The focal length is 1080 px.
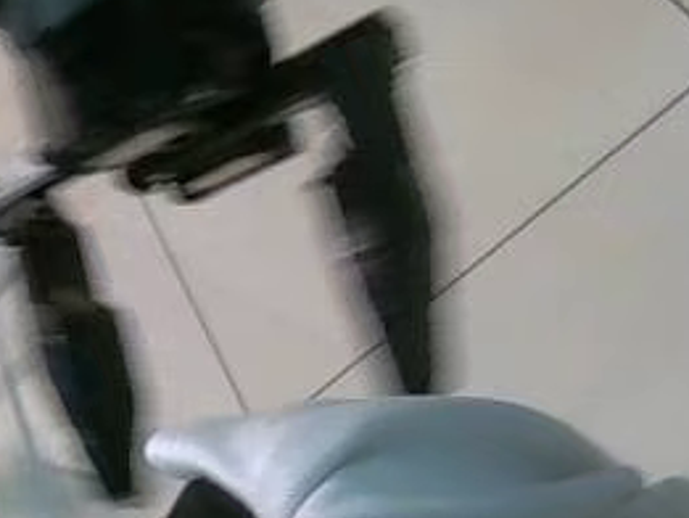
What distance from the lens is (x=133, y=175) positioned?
10.11 inches

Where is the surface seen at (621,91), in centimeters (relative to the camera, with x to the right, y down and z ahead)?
(24.7, -14.9, 103.7)

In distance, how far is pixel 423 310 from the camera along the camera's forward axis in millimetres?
230

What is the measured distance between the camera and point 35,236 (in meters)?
0.247

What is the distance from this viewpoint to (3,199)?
0.827ft

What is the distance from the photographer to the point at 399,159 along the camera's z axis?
0.226m

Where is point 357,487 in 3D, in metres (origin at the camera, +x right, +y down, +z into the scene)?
(0.001, 0.019, 0.089)

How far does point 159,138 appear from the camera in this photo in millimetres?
232

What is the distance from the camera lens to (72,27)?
0.691 ft

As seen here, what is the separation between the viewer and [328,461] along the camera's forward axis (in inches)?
3.52

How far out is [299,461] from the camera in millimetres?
89

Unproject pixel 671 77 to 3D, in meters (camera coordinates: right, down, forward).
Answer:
(0.285, -0.156, 1.017)
